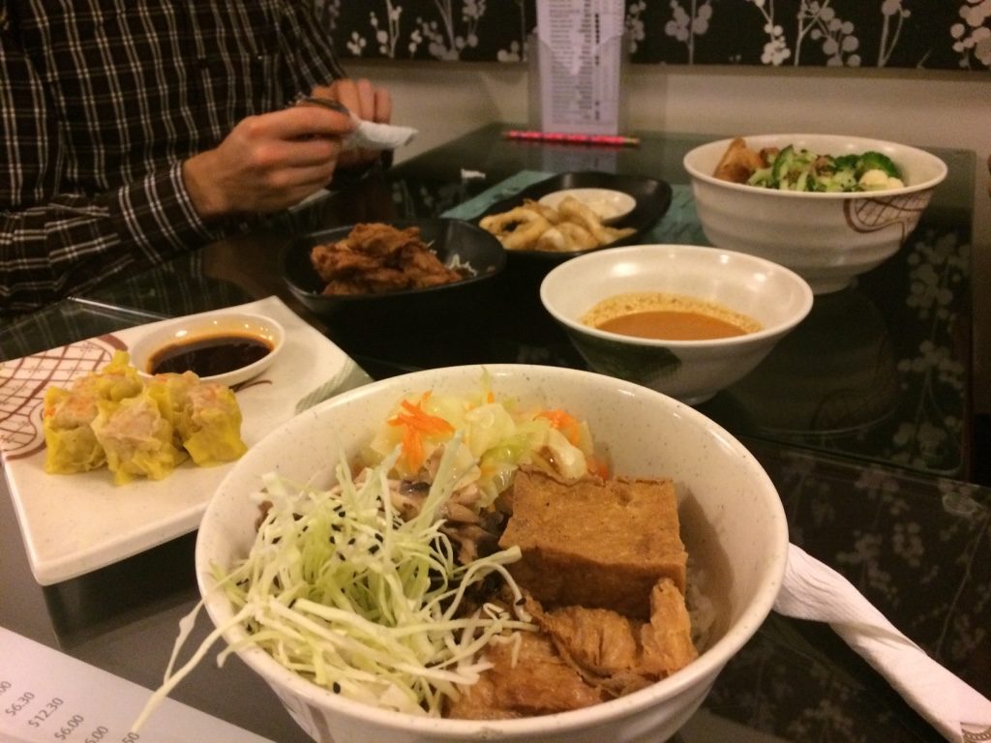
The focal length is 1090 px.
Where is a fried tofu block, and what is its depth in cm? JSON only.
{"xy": [594, 540], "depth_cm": 36.8}
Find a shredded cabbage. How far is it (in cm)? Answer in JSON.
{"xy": [362, 593], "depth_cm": 36.5}
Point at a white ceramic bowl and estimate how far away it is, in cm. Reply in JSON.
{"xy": [683, 279], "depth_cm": 55.8}
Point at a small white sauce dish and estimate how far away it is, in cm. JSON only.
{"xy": [206, 332], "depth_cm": 57.1}
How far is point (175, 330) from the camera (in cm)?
56.6
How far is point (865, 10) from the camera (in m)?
0.793
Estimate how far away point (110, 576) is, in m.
0.440
